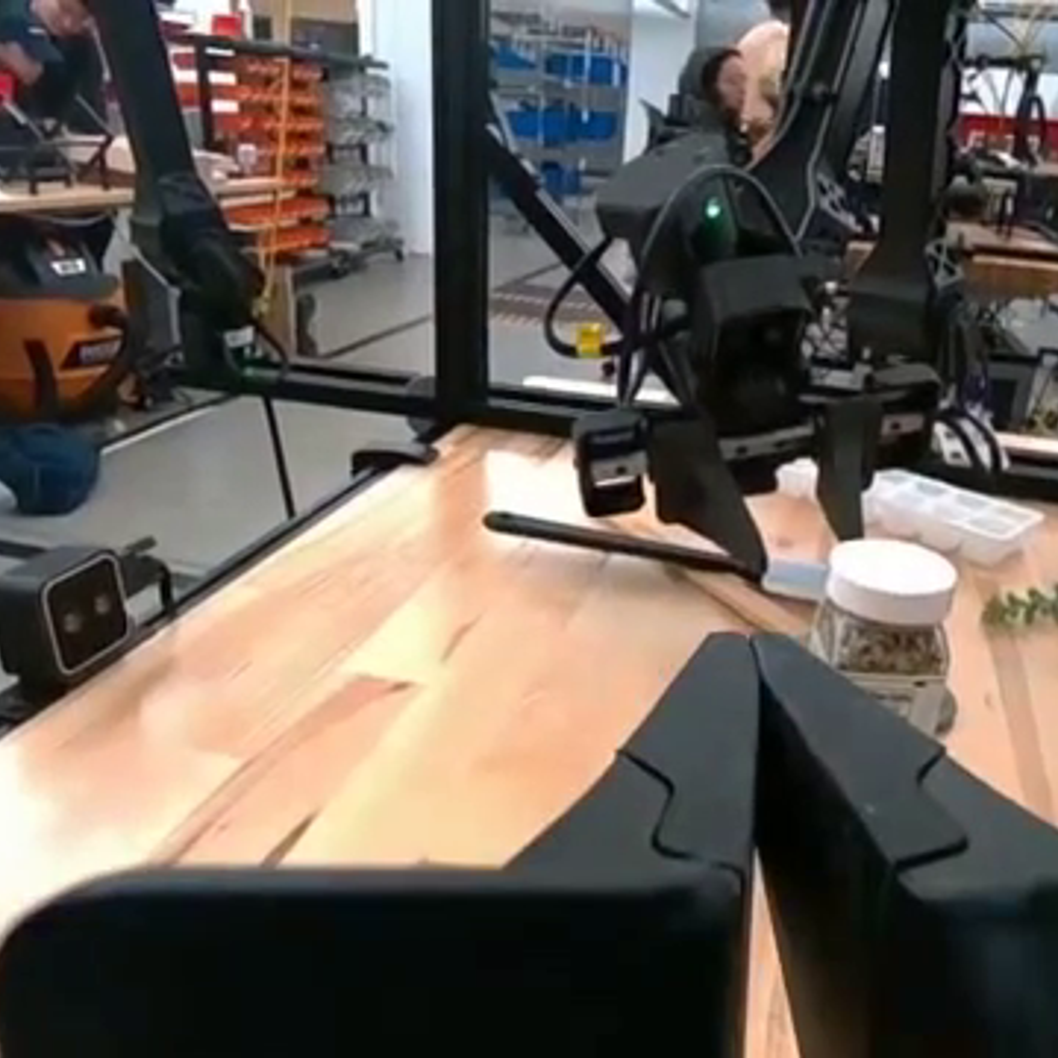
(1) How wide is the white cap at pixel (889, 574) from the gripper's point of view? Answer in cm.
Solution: ~4.3 cm
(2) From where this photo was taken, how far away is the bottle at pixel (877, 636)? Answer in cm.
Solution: ~31.8 cm
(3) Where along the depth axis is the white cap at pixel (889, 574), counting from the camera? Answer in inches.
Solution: ~12.7 in
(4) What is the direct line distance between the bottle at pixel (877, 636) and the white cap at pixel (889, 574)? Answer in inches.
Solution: ~0.8 in
